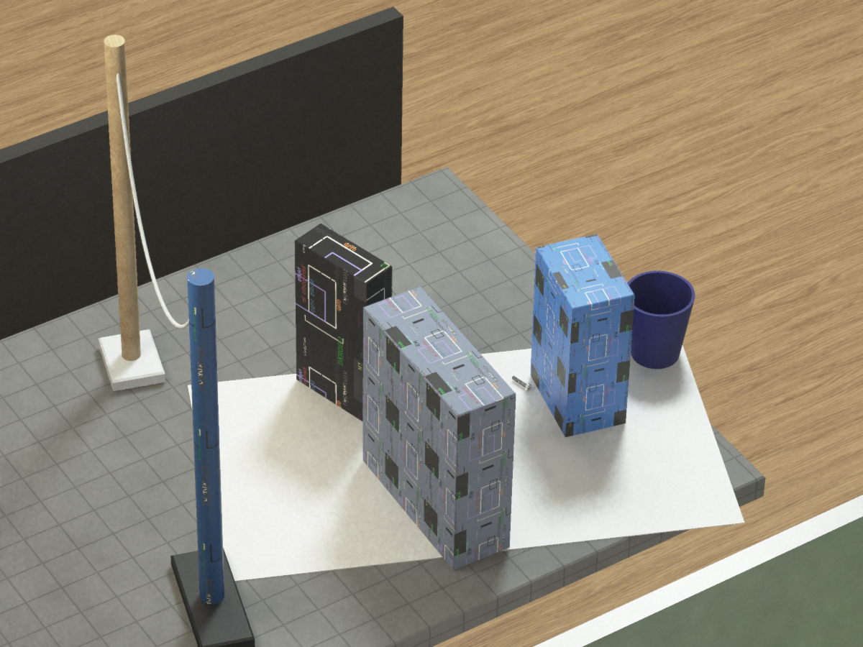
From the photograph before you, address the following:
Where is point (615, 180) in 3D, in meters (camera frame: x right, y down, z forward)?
(0.266, -0.206, 5.098)

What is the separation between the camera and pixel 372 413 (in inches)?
132.93

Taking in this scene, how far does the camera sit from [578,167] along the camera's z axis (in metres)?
5.119

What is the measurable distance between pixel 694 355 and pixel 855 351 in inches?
8.68

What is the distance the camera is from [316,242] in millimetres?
3406

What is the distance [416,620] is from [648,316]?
41.9cm

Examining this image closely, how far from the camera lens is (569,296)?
3.372 m

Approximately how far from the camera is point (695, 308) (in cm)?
488.8

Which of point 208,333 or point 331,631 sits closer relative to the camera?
point 208,333

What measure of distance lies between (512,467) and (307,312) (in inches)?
11.72

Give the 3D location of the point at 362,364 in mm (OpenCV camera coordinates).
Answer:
(-67, 40, 3432)

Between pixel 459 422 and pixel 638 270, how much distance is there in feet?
5.804

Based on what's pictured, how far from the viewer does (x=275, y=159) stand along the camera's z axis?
379.7 centimetres

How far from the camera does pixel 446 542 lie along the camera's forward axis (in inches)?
130.67

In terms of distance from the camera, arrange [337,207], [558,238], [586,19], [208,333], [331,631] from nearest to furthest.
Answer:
[208,333] → [331,631] → [337,207] → [558,238] → [586,19]

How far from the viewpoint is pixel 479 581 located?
10.891ft

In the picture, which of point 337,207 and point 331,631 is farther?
point 337,207

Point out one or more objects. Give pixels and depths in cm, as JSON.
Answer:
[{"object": "cup", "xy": [659, 317], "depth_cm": 348.9}]
